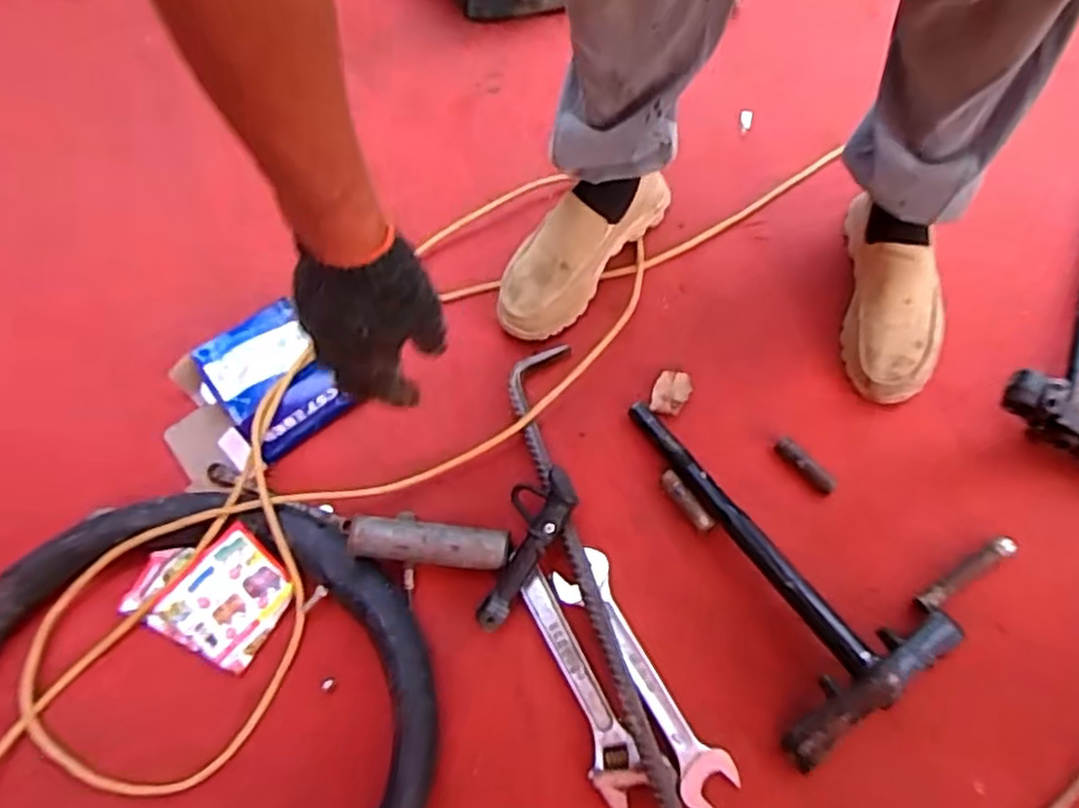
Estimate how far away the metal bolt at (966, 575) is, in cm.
73.5
